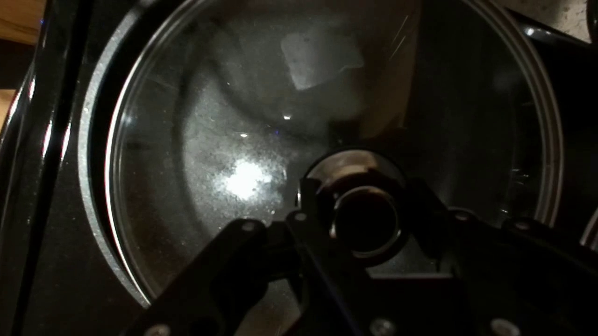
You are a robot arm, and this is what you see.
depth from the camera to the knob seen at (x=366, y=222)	5.9 inches
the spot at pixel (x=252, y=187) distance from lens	10.4 inches
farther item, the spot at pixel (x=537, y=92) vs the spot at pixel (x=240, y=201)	the spot at pixel (x=240, y=201)
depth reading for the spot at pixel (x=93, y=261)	11.1 inches
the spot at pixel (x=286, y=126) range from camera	10.3 inches
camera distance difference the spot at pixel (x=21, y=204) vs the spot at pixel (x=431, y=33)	1.5 inches
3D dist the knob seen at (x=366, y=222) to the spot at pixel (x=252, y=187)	5.3 inches
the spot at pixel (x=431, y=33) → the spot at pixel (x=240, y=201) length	7.1 inches
